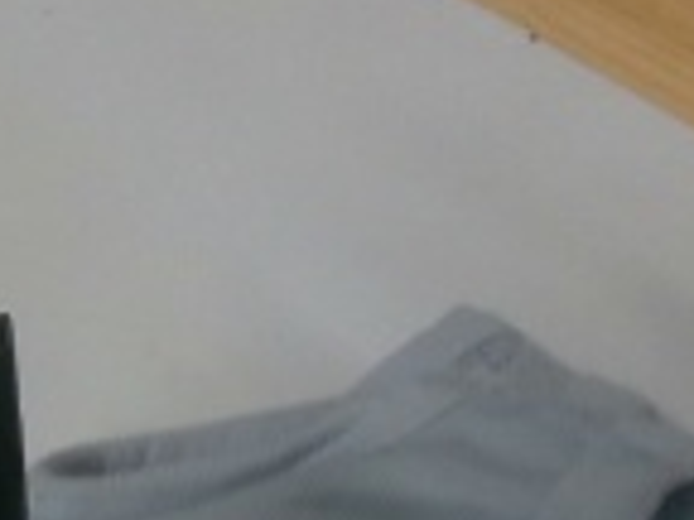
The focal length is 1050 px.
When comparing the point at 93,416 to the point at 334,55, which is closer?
the point at 93,416

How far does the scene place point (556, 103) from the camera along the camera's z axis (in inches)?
10.55

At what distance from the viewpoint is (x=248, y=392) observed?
0.231 metres

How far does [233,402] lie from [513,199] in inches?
3.23

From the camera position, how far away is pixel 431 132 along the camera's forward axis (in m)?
0.268

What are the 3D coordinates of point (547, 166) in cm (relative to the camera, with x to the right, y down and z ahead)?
(4.9, -2.3, 25.6)

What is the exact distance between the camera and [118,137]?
11.16 inches

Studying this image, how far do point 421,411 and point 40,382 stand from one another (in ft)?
0.317

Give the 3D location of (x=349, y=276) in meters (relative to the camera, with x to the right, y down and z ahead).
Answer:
(0.001, 0.004, 0.246)

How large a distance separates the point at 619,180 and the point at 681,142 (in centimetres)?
1.9

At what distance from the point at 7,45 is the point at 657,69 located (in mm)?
188

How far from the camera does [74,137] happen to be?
0.286 meters

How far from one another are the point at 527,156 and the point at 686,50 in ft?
0.236

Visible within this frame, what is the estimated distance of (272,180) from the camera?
0.874 ft

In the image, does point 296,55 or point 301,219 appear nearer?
point 301,219

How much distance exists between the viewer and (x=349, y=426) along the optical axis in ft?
0.648

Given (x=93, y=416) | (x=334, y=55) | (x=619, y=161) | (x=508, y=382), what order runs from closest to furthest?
(x=508, y=382) → (x=93, y=416) → (x=619, y=161) → (x=334, y=55)

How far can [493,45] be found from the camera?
0.282m

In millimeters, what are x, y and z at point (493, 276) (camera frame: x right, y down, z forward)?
(33, 4, 240)

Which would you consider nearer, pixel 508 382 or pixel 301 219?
pixel 508 382

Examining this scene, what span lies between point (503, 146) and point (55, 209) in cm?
11.6

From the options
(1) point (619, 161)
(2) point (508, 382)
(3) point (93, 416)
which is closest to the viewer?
(2) point (508, 382)

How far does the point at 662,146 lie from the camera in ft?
0.836
